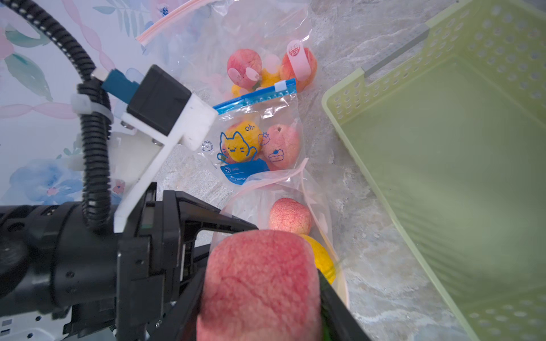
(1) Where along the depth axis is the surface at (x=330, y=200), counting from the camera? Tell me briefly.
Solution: The surface at (x=330, y=200) appears at a camera distance of 31.8cm.
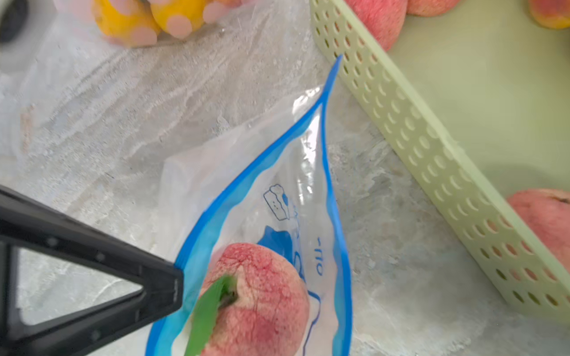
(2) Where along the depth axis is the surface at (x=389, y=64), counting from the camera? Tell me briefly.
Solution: The surface at (x=389, y=64) appears at a camera distance of 19.9cm.
